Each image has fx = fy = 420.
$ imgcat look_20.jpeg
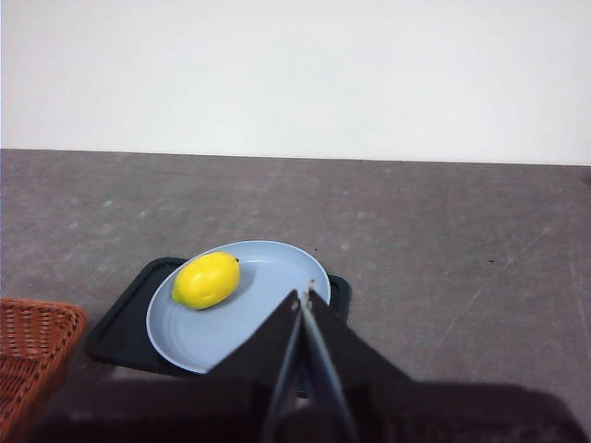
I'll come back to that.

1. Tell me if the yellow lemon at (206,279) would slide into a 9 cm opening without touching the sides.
Yes.
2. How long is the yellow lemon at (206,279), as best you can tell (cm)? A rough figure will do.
8
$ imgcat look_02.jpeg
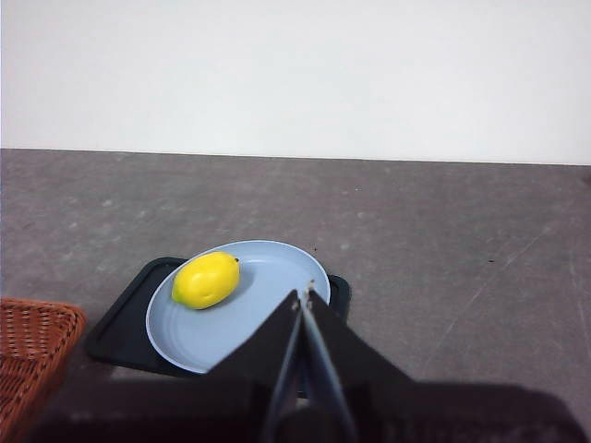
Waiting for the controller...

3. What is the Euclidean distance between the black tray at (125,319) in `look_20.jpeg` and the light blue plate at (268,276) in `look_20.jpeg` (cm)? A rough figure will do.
17
